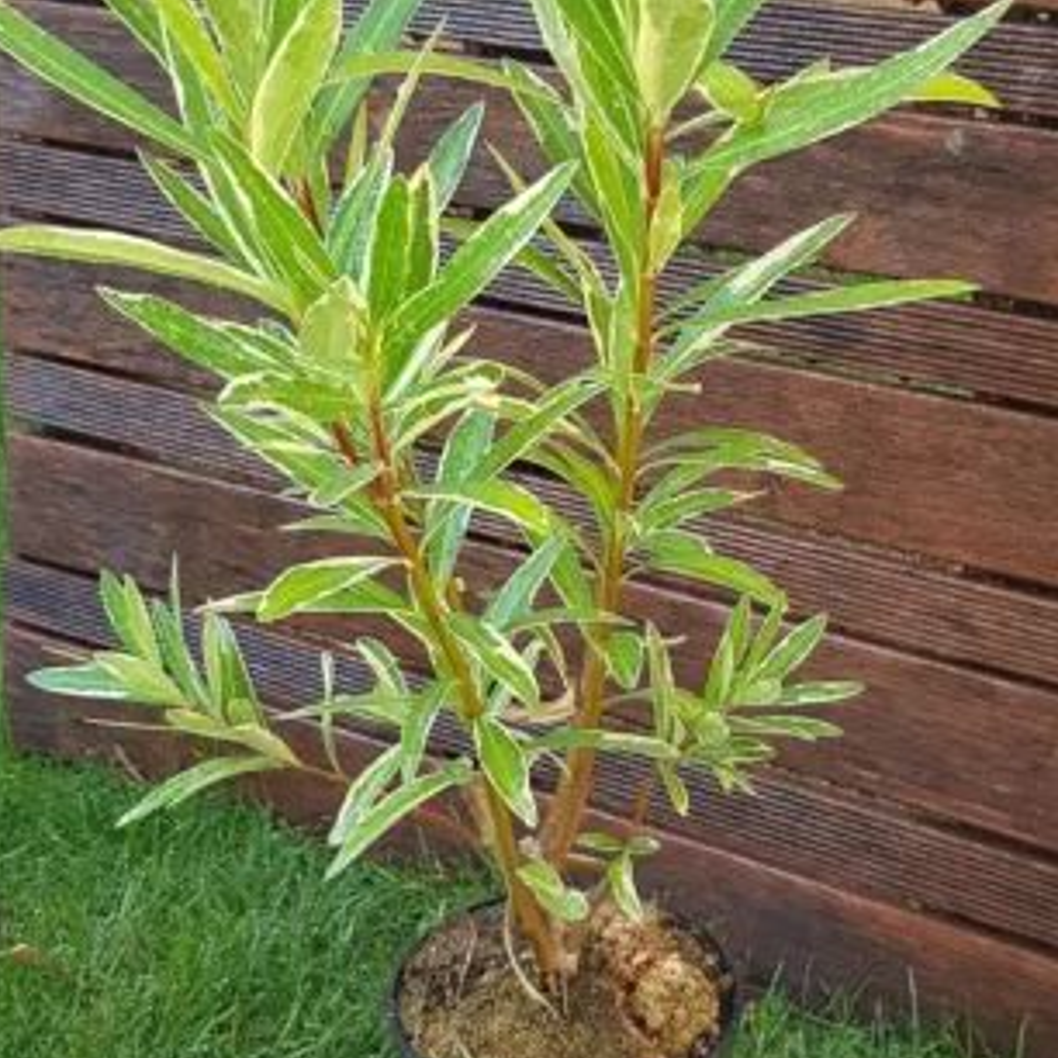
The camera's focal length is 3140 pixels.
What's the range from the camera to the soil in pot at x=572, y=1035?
1.65m
